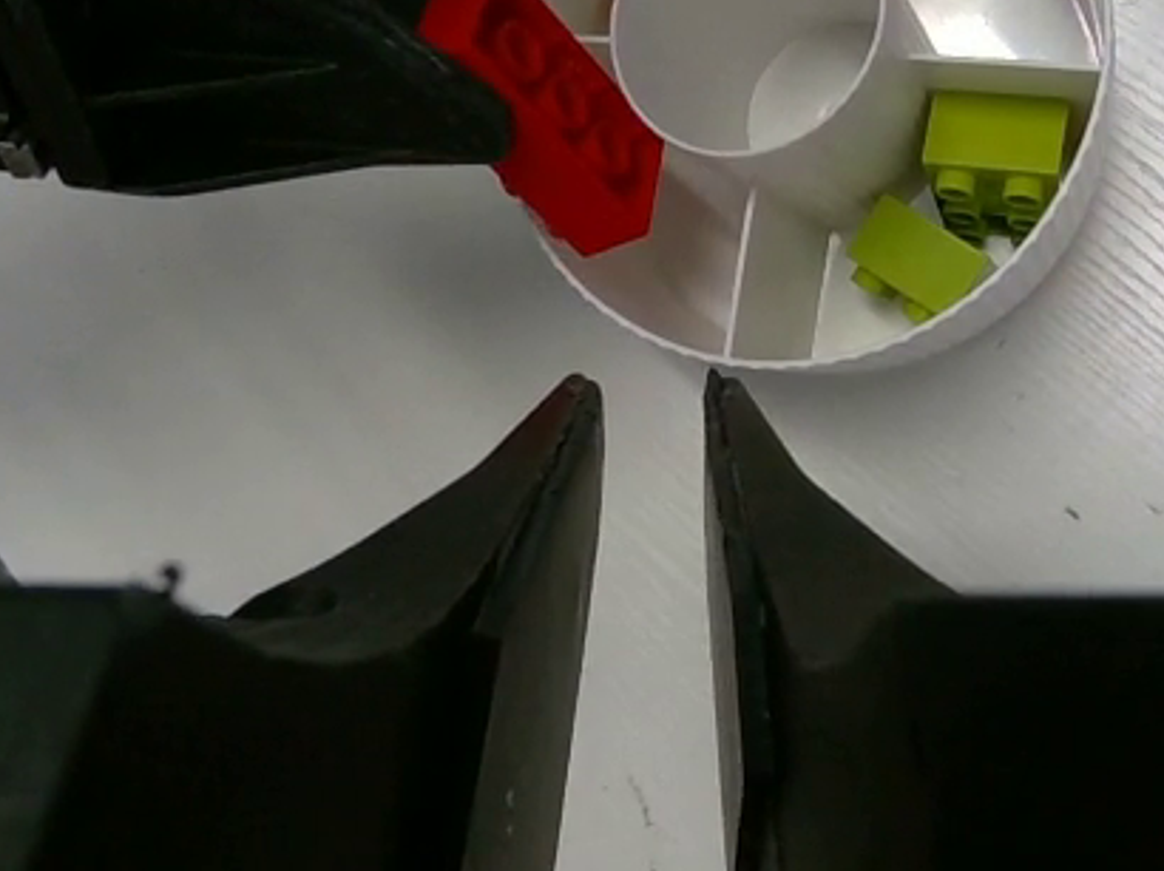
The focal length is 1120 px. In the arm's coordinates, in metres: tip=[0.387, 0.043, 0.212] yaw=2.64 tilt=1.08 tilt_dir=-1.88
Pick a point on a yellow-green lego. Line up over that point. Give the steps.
Yellow-green lego: at (909, 262)
Going straight down, the gripper lands at: (901, 437)
Error right in the image ≈ 0.014 m
Error up in the image ≈ 0.042 m
Image right, in the arm's axes = (cos(yaw), sin(yaw)) = (cos(2.64), sin(2.64)) = (-0.877, 0.481)
Image up, in the arm's axes = (-sin(yaw), cos(yaw)) = (-0.481, -0.877)
Move = error right · image right + error up · image up = 0.014 · (-0.877, 0.481) + 0.042 · (-0.481, -0.877) = (-0.032, -0.030) m
Goal = tip + move = (0.387, 0.043) + (-0.032, -0.030) = (0.355, 0.013) m
Length of the move = √((-0.032)² + (-0.030)²) = 0.044 m
Lined up before the move (within 0.02 m)? 0.044 ≥ 0.02, so no
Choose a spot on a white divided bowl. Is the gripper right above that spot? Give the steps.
White divided bowl: at (784, 21)
Going straight down, the gripper lands at: (901, 437)
Error right in the image ≈ -0.021 m
Error up in the image ≈ 0.113 m
Image right, in the arm's axes = (cos(yaw), sin(yaw)) = (cos(2.64), sin(2.64)) = (-0.877, 0.481)
Image up, in the arm's axes = (-sin(yaw), cos(yaw)) = (-0.481, -0.877)
Move = error right · image right + error up · image up = -0.021 · (-0.877, 0.481) + 0.113 · (-0.481, -0.877) = (-0.036, -0.109) m
Goal = tip + move = (0.387, 0.043) + (-0.036, -0.109) = (0.351, -0.066) m
Length of the move = √((-0.036)² + (-0.109)²) = 0.115 m
Lined up (within 0.02 m)? 0.115 ≥ 0.02, so no
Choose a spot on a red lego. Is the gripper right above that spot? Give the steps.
Red lego: at (580, 165)
Going straight down, the gripper lands at: (901, 437)
Error right in the image ≈ -0.048 m
Error up in the image ≈ 0.056 m
Image right, in the arm's axes = (cos(yaw), sin(yaw)) = (cos(2.64), sin(2.64)) = (-0.877, 0.481)
Image up, in the arm's axes = (-sin(yaw), cos(yaw)) = (-0.481, -0.877)
Move = error right · image right + error up · image up = -0.048 · (-0.877, 0.481) + 0.056 · (-0.481, -0.877) = (0.015, -0.072) m
Goal = tip + move = (0.387, 0.043) + (0.015, -0.072) = (0.402, -0.029) m
Length of the move = √(0.015² + (-0.072)²) = 0.074 m
Lined up (within 0.02 m)? 0.074 ≥ 0.02, so no
